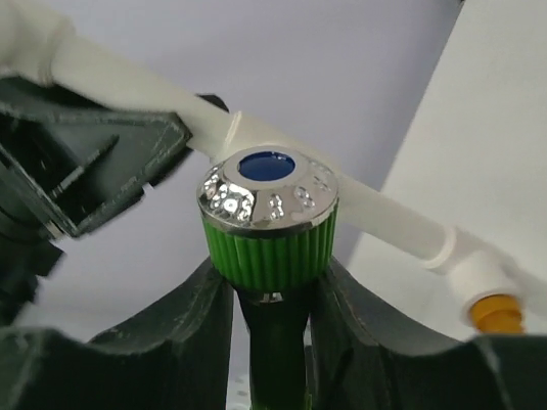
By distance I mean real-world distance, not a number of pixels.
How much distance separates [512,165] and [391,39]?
0.411 m

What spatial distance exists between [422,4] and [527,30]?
0.952 ft

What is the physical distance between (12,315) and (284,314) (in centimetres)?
31.1

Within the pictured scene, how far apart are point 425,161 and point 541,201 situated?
0.234m

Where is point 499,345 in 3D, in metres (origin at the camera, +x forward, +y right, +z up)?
(0.033, 0.019, -0.012)

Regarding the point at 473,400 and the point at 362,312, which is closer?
the point at 473,400

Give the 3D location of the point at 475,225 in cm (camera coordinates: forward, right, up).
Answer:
(46.7, 24.0, -2.4)

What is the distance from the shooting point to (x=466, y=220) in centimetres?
48.4

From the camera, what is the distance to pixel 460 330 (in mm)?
417

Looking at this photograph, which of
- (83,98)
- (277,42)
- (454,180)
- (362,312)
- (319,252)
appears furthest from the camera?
(277,42)

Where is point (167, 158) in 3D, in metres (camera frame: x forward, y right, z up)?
(0.193, -0.051, 0.022)

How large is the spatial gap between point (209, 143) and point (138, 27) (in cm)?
52.3

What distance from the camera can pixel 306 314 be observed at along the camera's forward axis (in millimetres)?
84

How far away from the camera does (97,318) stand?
63.6 cm

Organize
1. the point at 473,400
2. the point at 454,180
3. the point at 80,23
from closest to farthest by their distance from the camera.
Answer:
the point at 473,400 → the point at 454,180 → the point at 80,23

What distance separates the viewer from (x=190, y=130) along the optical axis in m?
0.198

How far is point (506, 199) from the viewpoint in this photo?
1.451ft

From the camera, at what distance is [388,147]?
0.768m

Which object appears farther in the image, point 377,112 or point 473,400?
point 377,112

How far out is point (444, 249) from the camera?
0.243 m

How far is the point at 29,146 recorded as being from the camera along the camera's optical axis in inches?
8.15

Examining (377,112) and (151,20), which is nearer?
(151,20)

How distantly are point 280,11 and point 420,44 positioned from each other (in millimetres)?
291
